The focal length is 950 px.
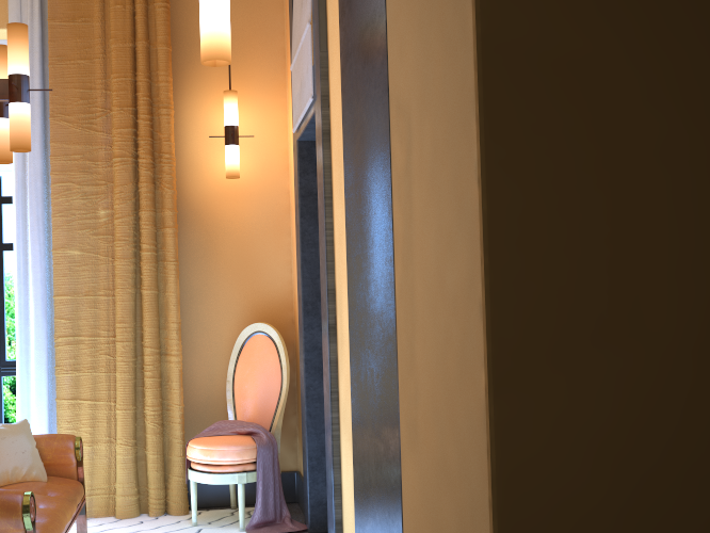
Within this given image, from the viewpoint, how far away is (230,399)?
5.78 meters

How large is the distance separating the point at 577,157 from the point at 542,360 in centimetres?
27

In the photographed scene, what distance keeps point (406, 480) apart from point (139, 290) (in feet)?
13.9

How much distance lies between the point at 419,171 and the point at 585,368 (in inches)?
18.4

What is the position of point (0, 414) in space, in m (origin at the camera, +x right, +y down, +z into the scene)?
(-2.26, 0.94, 5.93)

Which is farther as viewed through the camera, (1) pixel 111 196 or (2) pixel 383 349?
(1) pixel 111 196

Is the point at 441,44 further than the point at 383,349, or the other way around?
the point at 383,349

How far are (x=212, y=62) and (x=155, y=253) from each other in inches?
121

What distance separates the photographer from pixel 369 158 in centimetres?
199

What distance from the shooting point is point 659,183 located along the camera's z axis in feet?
4.13

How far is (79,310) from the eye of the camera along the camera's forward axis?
5641 mm

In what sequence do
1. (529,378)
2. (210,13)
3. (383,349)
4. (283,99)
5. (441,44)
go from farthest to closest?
(283,99) → (210,13) → (383,349) → (441,44) → (529,378)

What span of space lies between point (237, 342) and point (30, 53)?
215 cm

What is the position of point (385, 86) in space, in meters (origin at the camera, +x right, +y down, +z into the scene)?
(0.06, -0.34, 1.80)

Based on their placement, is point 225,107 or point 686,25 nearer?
point 686,25

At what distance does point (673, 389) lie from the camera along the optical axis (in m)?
1.25

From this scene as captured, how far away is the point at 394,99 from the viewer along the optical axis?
5.65 ft

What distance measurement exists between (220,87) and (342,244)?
8.03 feet

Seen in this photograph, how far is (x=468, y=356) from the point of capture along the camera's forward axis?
1292 millimetres

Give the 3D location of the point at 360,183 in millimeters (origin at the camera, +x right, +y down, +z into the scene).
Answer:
(12, -183, 2097)

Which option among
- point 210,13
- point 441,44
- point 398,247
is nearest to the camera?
point 441,44

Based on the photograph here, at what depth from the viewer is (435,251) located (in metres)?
1.46

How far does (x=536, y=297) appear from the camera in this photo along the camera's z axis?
4.02 ft
